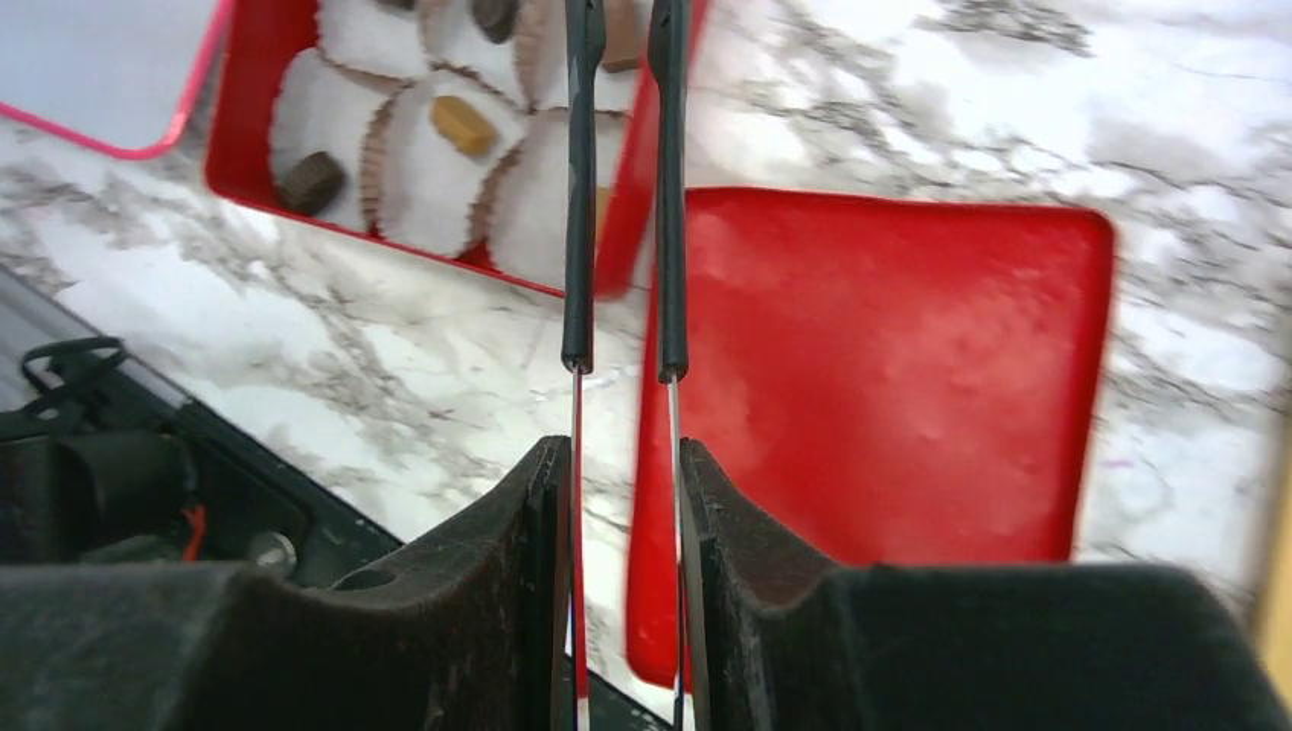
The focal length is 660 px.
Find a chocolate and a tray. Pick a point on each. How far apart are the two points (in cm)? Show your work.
Chocolate: at (311, 183), depth ≈ 33.6 cm
Tray: at (899, 320), depth ≈ 30.5 cm
Offset across the image ≈ 29.8 cm
Depth offset = 33.6 - 30.5 = 3.1 cm
Total distance = sqrt(offset across the image^2 + depth offset^2) = sqrt(29.8^2 + 3.1^2) = 30.0 cm
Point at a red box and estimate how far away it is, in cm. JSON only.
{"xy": [271, 29], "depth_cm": 31.5}
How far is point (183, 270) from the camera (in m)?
0.38
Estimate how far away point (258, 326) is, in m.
0.38
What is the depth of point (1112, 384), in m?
0.29
